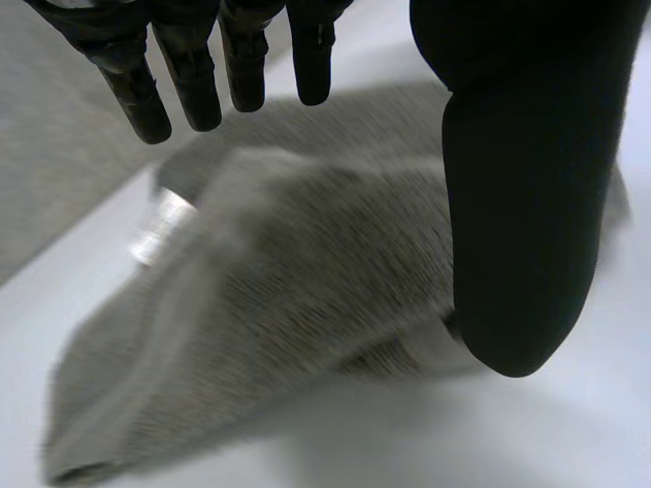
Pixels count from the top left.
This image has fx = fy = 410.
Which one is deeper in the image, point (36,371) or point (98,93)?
Point (98,93) is more distant.

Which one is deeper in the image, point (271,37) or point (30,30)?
Point (271,37) is more distant.

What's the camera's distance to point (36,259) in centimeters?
Maybe 53.8 cm.

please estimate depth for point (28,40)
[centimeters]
49.7 cm or so.

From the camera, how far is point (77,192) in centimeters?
Roughly 56.1 cm from the viewpoint.

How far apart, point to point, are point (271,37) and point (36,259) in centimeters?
Just about 51.7 cm.

